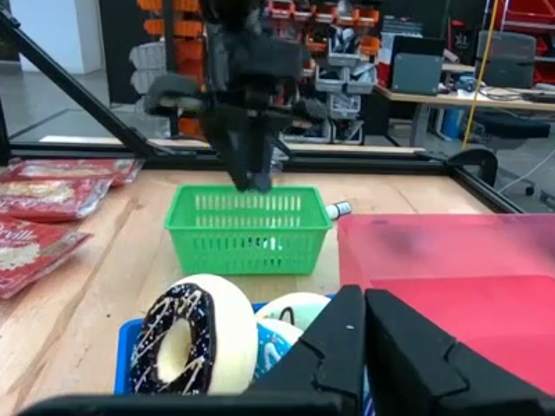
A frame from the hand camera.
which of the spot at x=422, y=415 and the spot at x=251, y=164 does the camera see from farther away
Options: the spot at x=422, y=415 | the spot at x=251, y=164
the spot at x=251, y=164
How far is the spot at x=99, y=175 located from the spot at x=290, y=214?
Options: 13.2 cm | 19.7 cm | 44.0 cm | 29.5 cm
29.5 cm
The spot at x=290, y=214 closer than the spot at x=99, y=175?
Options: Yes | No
Yes
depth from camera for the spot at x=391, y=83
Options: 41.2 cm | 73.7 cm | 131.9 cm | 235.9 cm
235.9 cm
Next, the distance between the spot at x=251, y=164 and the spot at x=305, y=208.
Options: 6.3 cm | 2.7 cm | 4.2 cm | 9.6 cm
9.6 cm
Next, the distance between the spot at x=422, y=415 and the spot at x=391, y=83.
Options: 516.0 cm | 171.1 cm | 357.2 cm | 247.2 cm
247.2 cm
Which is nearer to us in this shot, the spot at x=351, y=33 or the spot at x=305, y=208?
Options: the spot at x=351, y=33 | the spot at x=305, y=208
the spot at x=305, y=208
